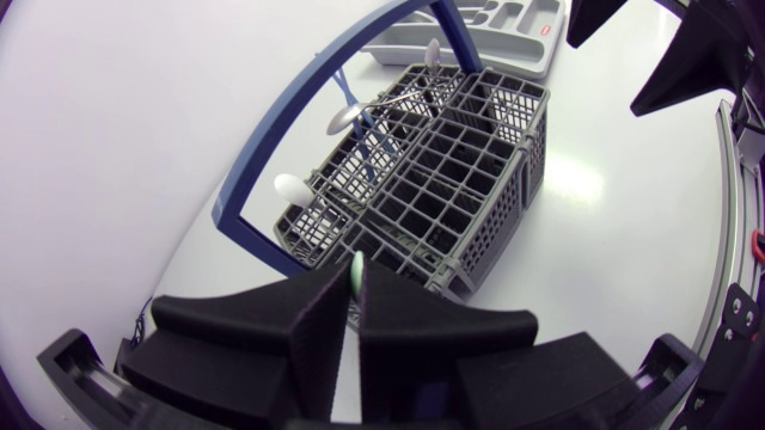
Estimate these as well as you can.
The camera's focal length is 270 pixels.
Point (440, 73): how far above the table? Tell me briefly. It's 12.0 centimeters up.
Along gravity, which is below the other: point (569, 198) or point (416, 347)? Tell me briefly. It's point (569, 198).
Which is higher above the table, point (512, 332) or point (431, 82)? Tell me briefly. It's point (512, 332).
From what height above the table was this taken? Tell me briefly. It's 26.2 centimeters up.
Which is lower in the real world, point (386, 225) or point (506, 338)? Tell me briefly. Point (386, 225) is lower.
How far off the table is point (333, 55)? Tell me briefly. Its height is 21.6 centimeters.
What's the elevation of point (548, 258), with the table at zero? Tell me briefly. It's 0.0 centimeters up.
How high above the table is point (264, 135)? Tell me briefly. It's 21.4 centimeters up.
